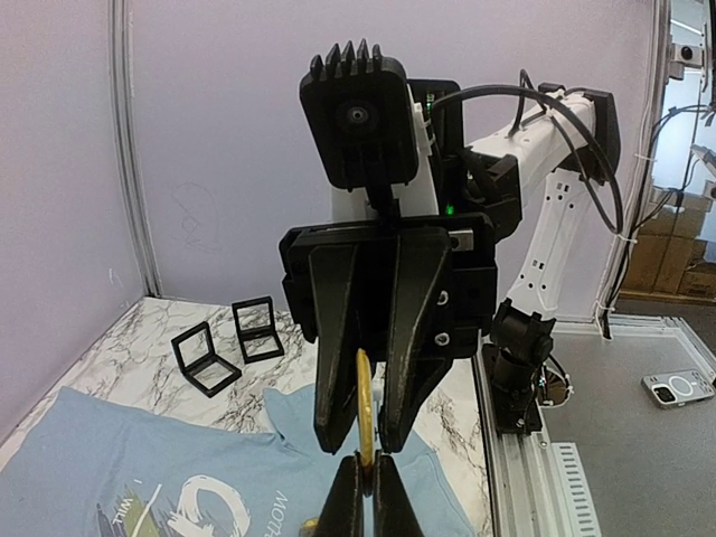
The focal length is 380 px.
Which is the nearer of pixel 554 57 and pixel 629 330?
pixel 554 57

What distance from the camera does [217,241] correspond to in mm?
751

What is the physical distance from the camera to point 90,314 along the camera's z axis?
24.31 inches

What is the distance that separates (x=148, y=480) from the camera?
1.217 ft

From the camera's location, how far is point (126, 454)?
0.399m

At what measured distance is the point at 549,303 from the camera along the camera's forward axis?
0.449 metres

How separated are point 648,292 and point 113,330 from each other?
10.218 ft

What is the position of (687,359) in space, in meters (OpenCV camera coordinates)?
(0.662, 0.171, 0.566)

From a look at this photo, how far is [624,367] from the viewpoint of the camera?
0.568m

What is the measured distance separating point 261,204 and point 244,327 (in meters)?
0.237

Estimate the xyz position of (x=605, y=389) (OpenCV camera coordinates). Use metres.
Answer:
(0.402, 0.190, 0.523)

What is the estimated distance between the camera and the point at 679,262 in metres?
2.147

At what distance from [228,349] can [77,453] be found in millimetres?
313

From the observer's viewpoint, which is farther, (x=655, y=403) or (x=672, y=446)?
(x=655, y=403)

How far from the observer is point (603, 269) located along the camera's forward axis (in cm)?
65.2

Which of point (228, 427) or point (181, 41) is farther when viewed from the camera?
point (181, 41)

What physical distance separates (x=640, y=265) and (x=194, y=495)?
287.4 centimetres
